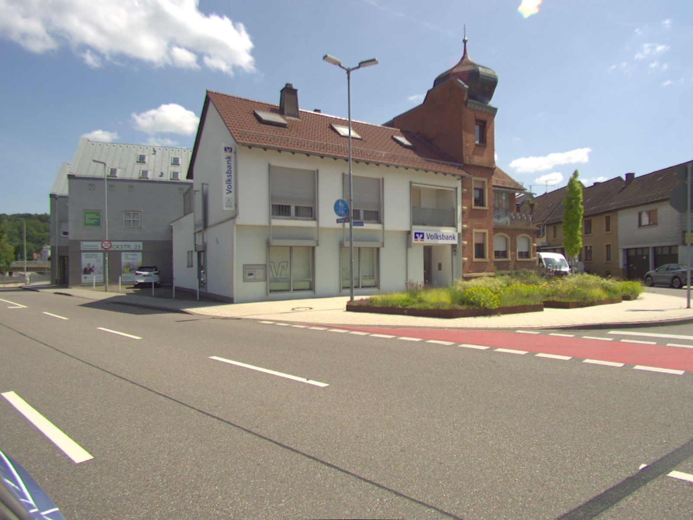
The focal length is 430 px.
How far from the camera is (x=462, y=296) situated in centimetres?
1228

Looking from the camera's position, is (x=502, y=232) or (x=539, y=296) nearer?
(x=539, y=296)

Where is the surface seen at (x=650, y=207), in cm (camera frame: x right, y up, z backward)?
(2512, 418, -3503)

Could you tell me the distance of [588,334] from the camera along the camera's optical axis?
28.7ft

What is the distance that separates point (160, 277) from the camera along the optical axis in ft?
118

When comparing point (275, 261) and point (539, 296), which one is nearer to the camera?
point (539, 296)

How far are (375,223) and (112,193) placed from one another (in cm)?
2516

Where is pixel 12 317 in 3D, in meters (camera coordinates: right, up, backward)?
(-11.16, -1.87, -14.77)

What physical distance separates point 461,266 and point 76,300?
67.3ft

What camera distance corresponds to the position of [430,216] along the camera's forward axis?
71.7ft

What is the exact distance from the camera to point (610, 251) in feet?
136

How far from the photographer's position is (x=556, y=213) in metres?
53.9

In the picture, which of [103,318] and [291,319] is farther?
[103,318]

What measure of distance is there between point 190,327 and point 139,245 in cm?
2725

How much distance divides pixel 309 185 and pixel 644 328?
42.7 ft

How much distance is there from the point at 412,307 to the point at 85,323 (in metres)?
9.66

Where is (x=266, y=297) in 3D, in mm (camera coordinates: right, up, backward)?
(-3243, -1456, -17610)

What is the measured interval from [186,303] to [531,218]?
21.7 meters

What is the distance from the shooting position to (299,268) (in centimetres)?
1896

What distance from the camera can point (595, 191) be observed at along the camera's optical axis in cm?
4903

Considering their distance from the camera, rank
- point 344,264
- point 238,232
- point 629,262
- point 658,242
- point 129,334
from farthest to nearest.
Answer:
point 629,262 > point 658,242 > point 344,264 > point 238,232 > point 129,334

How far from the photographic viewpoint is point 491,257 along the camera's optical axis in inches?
948

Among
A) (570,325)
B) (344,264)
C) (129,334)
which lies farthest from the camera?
(344,264)
